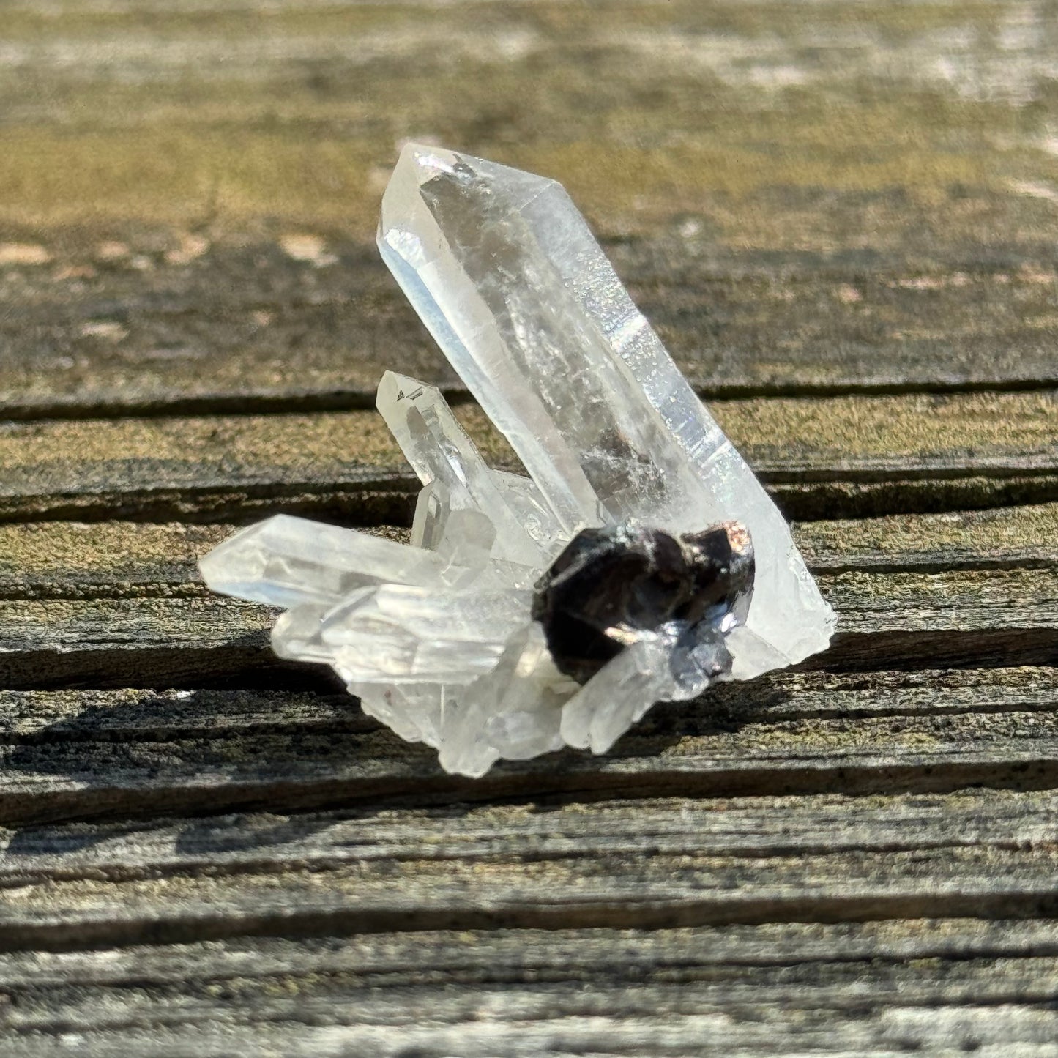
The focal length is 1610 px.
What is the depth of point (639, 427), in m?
0.09
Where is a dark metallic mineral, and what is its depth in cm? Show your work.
Location: (640, 589)
Endpoints: (534, 617), (753, 560)
Size in the image = sqrt((753 - 534)**2 + (617 - 560)**2) = 226 px
True size ~ 1.2 cm
Depth = focal length * true size / size in the image = 1610 * 1.2 / 226 = 8.5 cm
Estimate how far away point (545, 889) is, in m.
0.08
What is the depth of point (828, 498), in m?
0.11
